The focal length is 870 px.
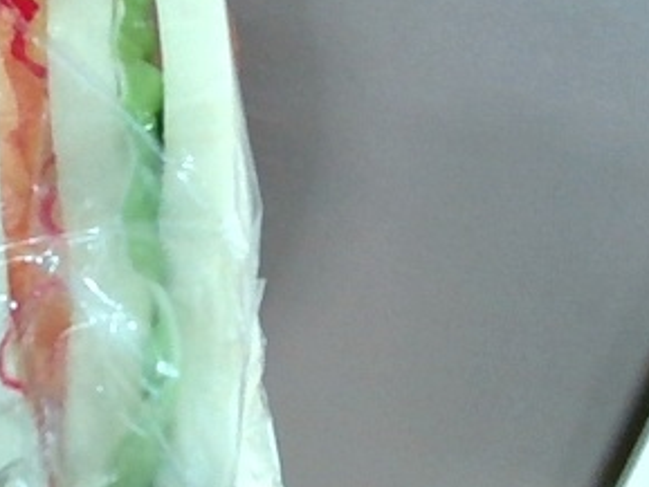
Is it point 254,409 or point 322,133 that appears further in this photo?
point 322,133

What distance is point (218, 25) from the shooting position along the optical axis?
0.139 metres

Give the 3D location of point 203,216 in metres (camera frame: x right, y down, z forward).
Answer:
(-0.018, -0.004, 0.128)

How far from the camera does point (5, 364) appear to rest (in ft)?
0.388

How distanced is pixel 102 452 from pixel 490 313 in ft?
0.943

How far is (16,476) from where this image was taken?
0.114 m

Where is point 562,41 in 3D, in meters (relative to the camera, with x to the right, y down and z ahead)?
(0.091, -0.079, 0.348)

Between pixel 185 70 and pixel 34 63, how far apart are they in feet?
0.078

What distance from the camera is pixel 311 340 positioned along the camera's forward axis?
39.1cm

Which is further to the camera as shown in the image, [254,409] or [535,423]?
[535,423]

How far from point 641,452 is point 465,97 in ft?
0.559

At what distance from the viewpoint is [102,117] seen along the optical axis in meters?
0.128

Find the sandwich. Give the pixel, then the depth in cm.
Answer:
[95,322], 12.0 cm

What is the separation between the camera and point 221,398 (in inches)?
4.89

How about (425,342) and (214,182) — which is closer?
(214,182)

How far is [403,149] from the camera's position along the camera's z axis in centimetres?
36.3

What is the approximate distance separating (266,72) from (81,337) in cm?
24.9

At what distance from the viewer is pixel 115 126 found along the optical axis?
0.128 meters
